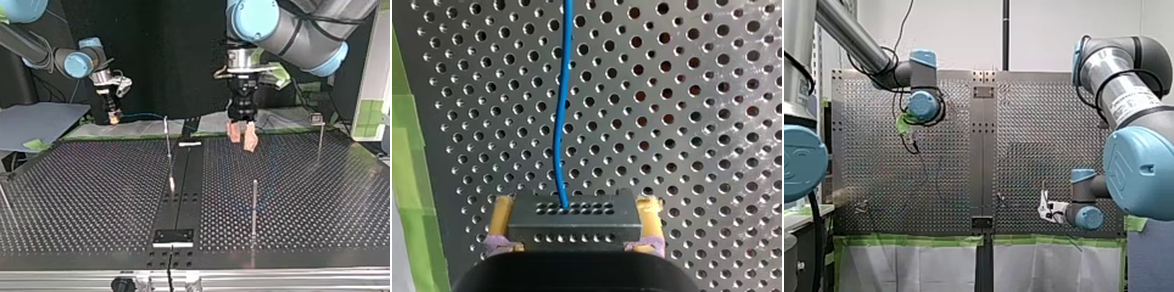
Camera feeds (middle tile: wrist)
**In the actual world, the table at pixel (714, 122) is how far from the surface at (781, 176)?
A. 2.7 in
B. 0.3 in
C. 1.3 in
D. 0.7 in**
A

**In the actual world, the surface at (672, 144) is how far from the surface at (520, 185)?
A. 5.4 in
B. 0.6 in
C. 2.6 in
D. 1.3 in**
A

**In the actual world, the surface at (701, 258) is how far from the surface at (648, 181)?
A. 3.3 in
B. 2.3 in**
A

